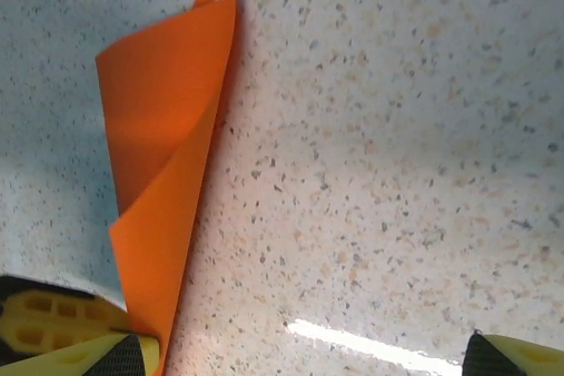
For the jaws to reach the orange sheet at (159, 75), they need to travel 6.2 cm to the left, 3.6 cm up and 12.5 cm forward.
